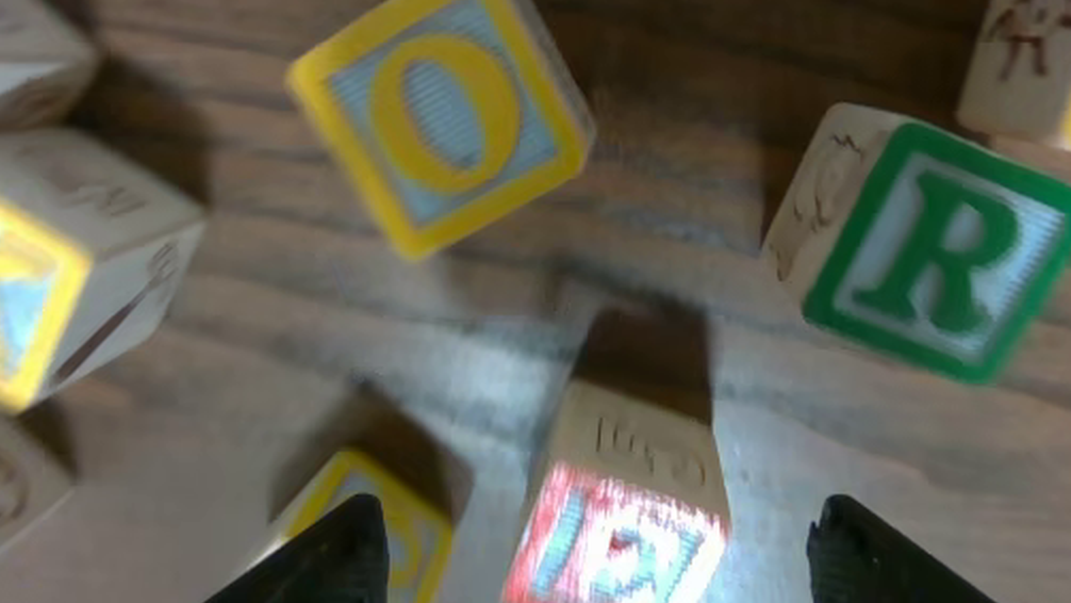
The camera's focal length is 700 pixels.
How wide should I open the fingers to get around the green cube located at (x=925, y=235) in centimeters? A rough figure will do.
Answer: ~4 cm
